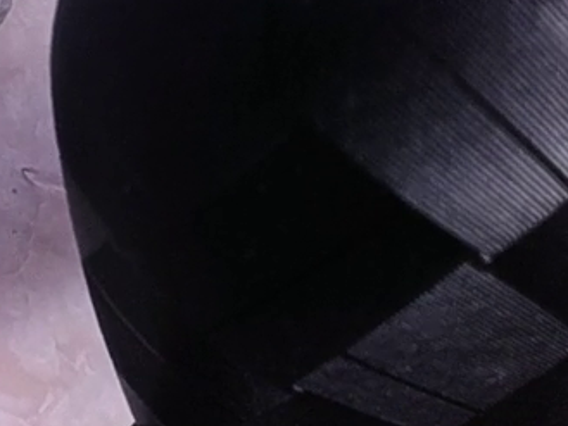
By my estimate, pixel x=434, y=376 is 6 centimeters from the camera.
By my estimate, pixel x=265, y=382 is 6 centimeters from the camera.
Straight-line distance, pixel x=323, y=12 to pixel x=434, y=376: 4 centimeters.
Pixel x=378, y=409 has a depth from the camera of 6 centimeters.
